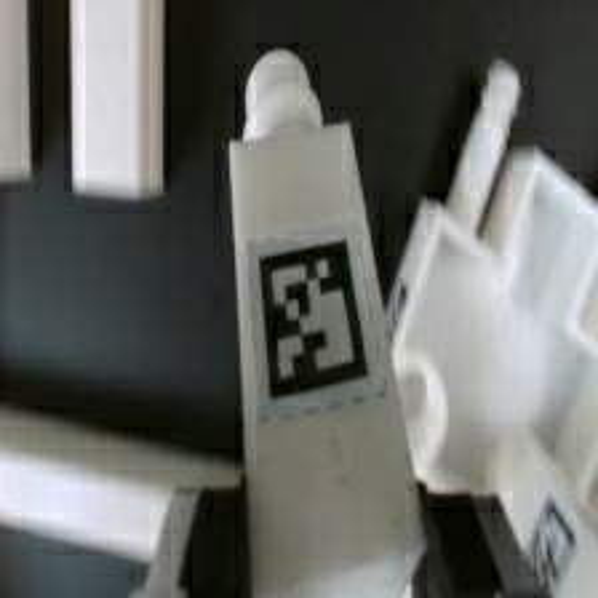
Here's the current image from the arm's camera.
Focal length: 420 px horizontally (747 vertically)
Operator: So how far away from us is the point at (209, 118) in this picture?
A) 47 mm
B) 129 mm
C) 78 mm
D) 213 mm
Robot: D
Operator: At what distance from the camera does the point at (377, 49) appear?
A) 419 mm
B) 208 mm
C) 103 mm
Robot: B
Operator: Please compute the straight-line distance between the point at (377, 49) and the point at (209, 118).
A) 86 mm
B) 13 mm
C) 25 mm
D) 46 mm
Robot: A
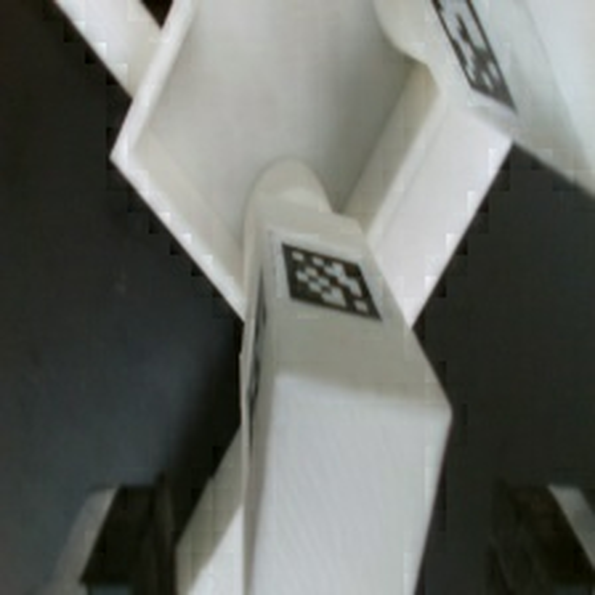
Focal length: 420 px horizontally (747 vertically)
Operator: So how far away from us is the point at (304, 266) in this picture?
A) 197 mm
B) 46 mm
C) 96 mm
Robot: C
Operator: At what distance from the camera does the point at (81, 274) appear?
A) 150 mm
B) 347 mm
C) 228 mm
D) 526 mm
Robot: A
Operator: Please compute the straight-line distance between the point at (38, 423) and the point at (14, 423).
Robot: 9 mm
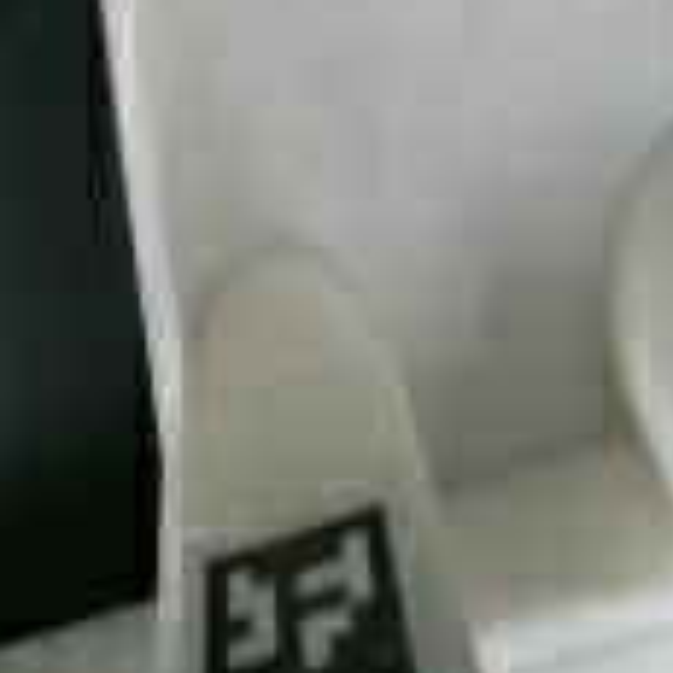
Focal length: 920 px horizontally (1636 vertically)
Operator: So how far away from us is the point at (67, 465) in this picture?
A) 104 mm
B) 50 mm
C) 72 mm
D) 149 mm
Robot: D
Operator: At what distance from the camera does the point at (84, 8) appear?
A) 228 mm
B) 134 mm
Robot: B
Operator: Please compute the straight-line distance between the point at (213, 500) and the point at (447, 389).
A) 29 mm
B) 8 mm
C) 15 mm
D) 56 mm
Robot: D
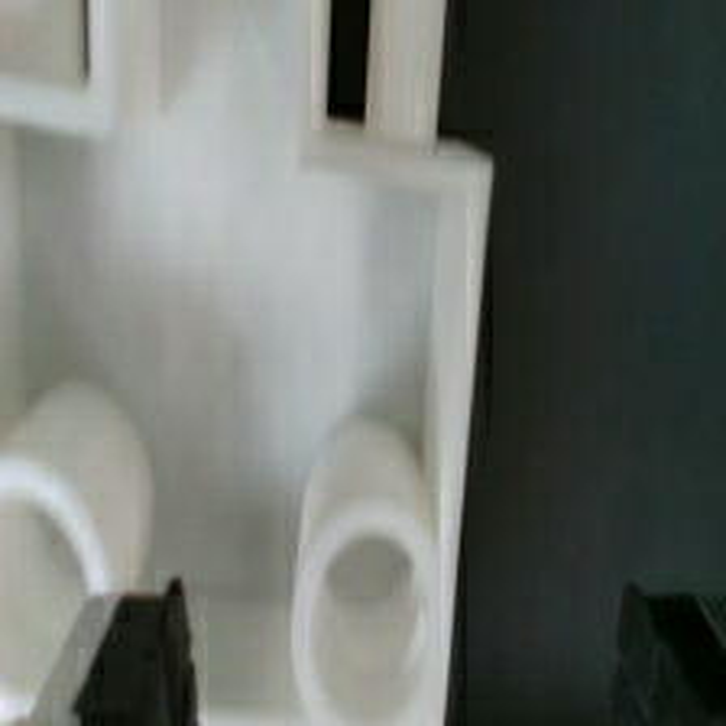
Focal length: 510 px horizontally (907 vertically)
Operator: So how far away from us is the point at (497, 264) in this picture?
A) 243 mm
B) 33 mm
C) 64 mm
D) 125 mm
Robot: D
Operator: At what distance from the camera does the point at (416, 682) appear?
A) 243 mm
B) 111 mm
C) 51 mm
Robot: B
Operator: Please compute the straight-line distance between the point at (497, 264) and the point at (137, 403).
A) 225 mm
B) 141 mm
C) 89 mm
Robot: C
